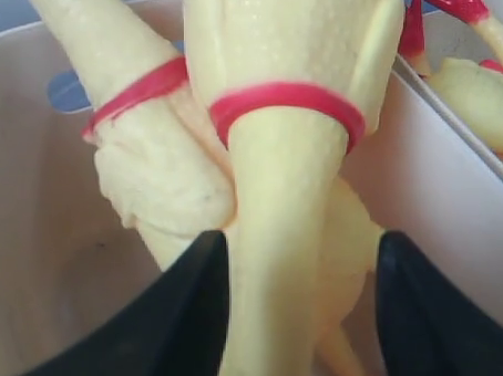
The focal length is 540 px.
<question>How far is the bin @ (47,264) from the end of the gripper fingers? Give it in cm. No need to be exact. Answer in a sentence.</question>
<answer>That's about 21 centimetres.</answer>
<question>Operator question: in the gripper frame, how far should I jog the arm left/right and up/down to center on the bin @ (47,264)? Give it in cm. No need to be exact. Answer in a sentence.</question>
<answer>Move 13 centimetres to the left and 10 centimetres down.</answer>
